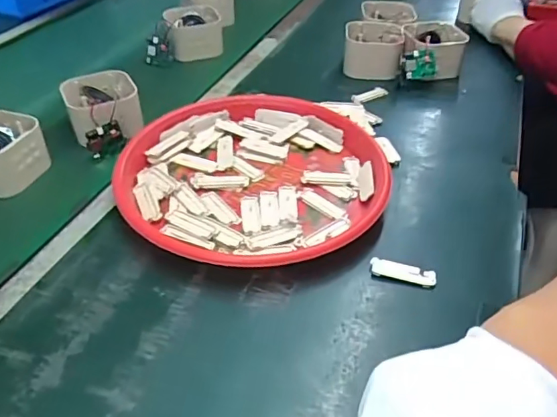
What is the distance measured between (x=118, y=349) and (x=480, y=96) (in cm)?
62.4

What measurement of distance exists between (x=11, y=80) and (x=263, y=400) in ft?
2.618

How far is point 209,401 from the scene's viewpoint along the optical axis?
0.389 meters

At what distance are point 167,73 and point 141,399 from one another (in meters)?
0.604

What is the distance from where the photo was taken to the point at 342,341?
43.2cm

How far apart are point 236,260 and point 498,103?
0.503m

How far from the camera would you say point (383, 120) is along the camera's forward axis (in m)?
0.687

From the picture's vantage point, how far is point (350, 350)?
16.74 inches

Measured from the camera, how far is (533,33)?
30.13 inches

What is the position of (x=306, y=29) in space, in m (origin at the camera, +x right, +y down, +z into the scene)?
(0.051, -0.324, 0.927)

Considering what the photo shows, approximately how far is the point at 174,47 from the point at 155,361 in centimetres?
55.0

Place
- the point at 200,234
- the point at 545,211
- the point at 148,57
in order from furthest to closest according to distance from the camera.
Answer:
1. the point at 545,211
2. the point at 148,57
3. the point at 200,234

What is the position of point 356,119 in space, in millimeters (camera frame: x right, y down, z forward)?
(102, -117, 676)

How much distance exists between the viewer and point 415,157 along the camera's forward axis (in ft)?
2.060

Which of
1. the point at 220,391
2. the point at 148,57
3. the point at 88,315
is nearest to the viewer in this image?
the point at 220,391

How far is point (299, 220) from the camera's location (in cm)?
52.9

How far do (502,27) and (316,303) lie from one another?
66.6 cm

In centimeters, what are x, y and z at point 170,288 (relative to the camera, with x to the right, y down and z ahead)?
(-9.8, 7.2, 46.9)

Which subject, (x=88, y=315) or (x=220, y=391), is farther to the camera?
(x=88, y=315)

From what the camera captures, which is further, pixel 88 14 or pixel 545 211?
pixel 88 14

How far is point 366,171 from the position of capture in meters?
0.576

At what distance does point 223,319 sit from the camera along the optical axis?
1.464 ft

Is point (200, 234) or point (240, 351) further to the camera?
point (200, 234)
